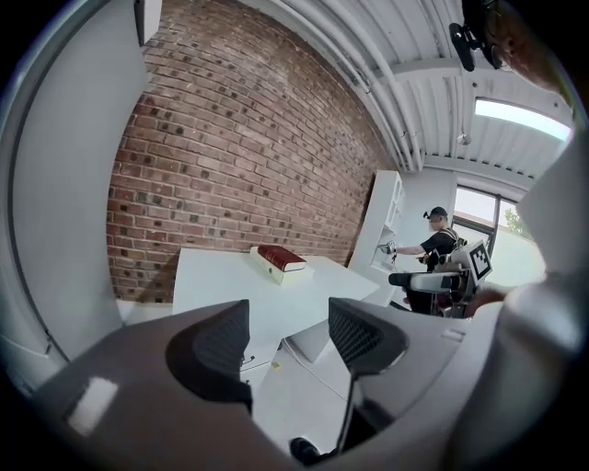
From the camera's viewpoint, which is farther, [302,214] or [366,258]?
[366,258]

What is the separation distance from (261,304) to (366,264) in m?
1.49

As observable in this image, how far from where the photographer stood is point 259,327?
0.35m

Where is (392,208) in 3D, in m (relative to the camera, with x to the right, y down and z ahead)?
(1.264, -0.326, 1.522)

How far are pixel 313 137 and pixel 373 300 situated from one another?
70.90 inches

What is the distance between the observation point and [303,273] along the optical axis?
0.72m

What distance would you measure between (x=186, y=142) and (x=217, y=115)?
0.21 metres

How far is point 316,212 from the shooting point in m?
1.17

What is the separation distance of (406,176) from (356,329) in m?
3.43

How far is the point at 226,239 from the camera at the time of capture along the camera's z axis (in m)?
0.78

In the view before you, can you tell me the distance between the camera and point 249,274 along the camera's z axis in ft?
2.07

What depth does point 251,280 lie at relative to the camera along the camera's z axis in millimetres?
590

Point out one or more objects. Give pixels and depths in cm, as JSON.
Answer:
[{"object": "desk", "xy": [221, 286], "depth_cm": 47.2}]

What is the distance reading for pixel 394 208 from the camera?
1559mm

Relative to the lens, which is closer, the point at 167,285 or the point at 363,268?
the point at 167,285

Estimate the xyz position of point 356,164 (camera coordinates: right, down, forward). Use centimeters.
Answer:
(69.7, -76.4, 134.3)

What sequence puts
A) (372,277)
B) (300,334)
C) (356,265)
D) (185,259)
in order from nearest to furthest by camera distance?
(185,259)
(300,334)
(372,277)
(356,265)

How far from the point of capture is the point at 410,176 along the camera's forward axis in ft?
7.23
